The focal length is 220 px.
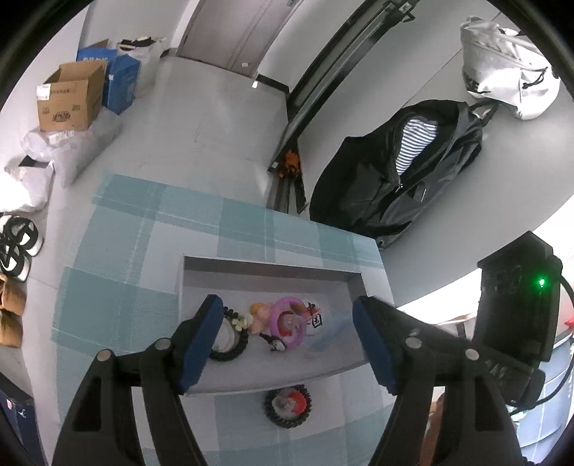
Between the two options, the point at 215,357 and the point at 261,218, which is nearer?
the point at 215,357

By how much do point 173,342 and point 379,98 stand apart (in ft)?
2.933

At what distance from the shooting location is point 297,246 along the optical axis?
0.291m

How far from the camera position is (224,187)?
854mm

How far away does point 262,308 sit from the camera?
0.667ft

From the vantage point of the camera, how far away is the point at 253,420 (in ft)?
0.501

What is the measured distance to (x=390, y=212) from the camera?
16.20 inches

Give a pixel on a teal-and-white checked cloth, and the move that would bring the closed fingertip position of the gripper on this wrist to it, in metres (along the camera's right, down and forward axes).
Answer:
[151, 251], offset (-0.132, -0.028, 0.057)

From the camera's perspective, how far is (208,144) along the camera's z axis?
93.4 centimetres

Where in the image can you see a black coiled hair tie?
(287, 401)

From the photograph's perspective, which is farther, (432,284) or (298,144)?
(298,144)

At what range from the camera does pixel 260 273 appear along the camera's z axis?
189 millimetres

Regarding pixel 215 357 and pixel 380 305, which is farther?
pixel 215 357

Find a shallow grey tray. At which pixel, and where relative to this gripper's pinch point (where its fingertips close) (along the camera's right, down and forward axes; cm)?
(266, 267), offset (-1.6, -1.6, 5.2)

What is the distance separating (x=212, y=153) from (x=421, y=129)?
0.880 meters

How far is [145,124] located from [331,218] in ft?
3.232

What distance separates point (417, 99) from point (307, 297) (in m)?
0.659

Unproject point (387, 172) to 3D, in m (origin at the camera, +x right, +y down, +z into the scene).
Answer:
(0.174, -0.125, 0.341)

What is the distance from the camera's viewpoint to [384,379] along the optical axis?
0.064 meters

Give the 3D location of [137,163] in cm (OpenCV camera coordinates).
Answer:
(-58.6, -32.0, 68.1)
